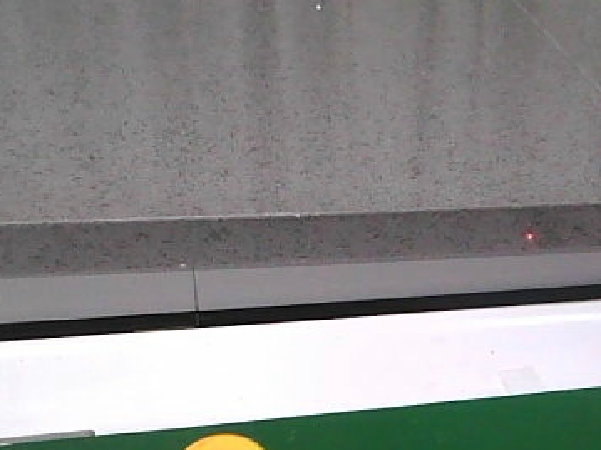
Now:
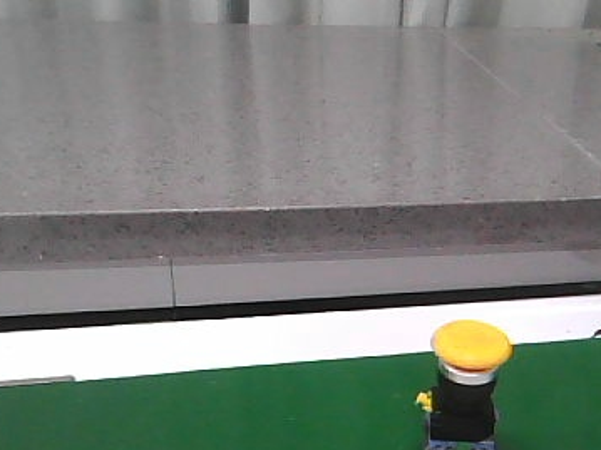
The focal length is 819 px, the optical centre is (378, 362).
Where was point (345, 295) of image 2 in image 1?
[379, 297]
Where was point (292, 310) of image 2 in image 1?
[321, 313]
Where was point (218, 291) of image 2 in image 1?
[243, 296]
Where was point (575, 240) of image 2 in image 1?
out of view
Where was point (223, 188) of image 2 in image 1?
[249, 186]
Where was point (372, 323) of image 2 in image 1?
[407, 332]
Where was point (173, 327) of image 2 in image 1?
[196, 335]
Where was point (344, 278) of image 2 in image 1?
[378, 281]
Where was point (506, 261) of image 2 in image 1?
[553, 263]
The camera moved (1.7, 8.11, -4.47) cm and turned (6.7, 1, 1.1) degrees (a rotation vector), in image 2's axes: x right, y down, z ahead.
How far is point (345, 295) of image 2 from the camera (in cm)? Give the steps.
Match in image 1: (379, 297)
Lens distortion: small
Corrected for the turn = (379, 297) rotated by (-6.7, -1, -1.1) degrees = (364, 393)
Parallax in y = 393 - 295 = 98 px
Pixels from centre = 393 - 362 = 31 px
Depth = (focal length * move down - pixels from centre * move ahead) / parallax = (819 * 8.11 - 31 * (-4.47)) / 98 = (6642.09 - (-138.57)) / 98 = 6780.66 / 98 = 69.2 cm
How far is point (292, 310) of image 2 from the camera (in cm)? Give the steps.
Match in image 1: (321, 313)
Lens distortion: small
Corrected for the turn = (321, 313) rotated by (-6.7, -1, -1.1) degrees = (307, 410)
Parallax in y = 410 - 310 = 100 px
Pixels from centre = 410 - 362 = 48 px
Depth = (focal length * move down - pixels from centre * move ahead) / parallax = (819 * 8.11 - 48 * (-4.47)) / 100 = (6642.09 - (-214.56)) / 100 = 6856.65 / 100 = 68.6 cm
